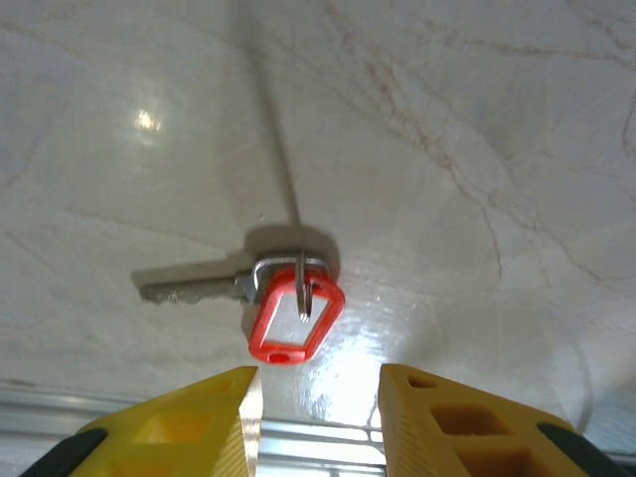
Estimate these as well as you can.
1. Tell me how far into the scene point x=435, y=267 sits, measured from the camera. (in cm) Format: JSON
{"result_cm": 10.7}
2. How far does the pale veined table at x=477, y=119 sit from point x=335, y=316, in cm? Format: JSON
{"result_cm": 6.7}
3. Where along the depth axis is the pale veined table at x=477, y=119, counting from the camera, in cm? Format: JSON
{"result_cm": 7.7}
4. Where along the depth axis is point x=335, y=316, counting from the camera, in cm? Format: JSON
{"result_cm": 11.7}
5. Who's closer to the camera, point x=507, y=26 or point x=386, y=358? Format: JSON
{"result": "point x=507, y=26"}
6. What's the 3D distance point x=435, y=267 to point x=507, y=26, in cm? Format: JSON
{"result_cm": 6.0}
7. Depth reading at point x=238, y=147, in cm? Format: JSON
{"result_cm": 8.0}
